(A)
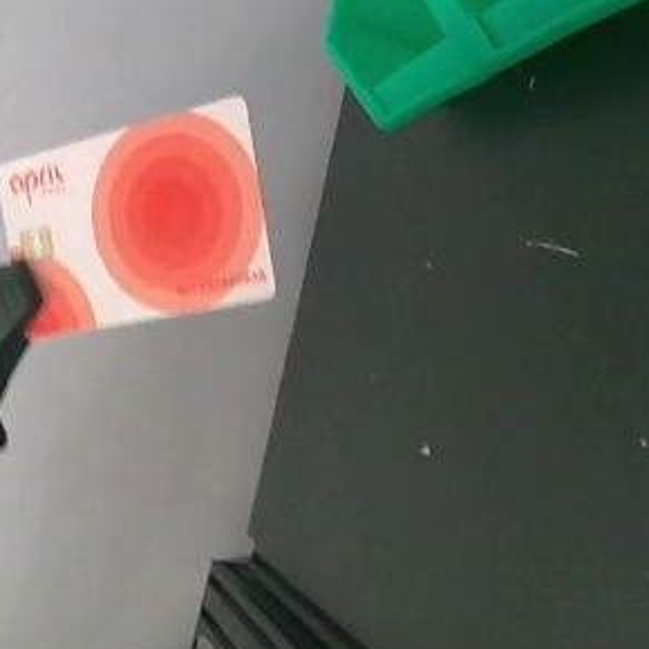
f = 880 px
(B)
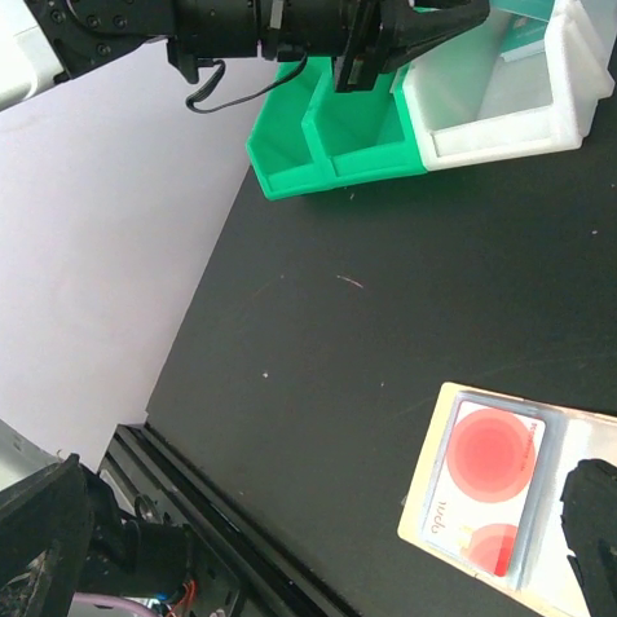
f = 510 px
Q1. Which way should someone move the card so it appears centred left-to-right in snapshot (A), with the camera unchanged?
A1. right

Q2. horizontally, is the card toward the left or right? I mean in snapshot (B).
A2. right

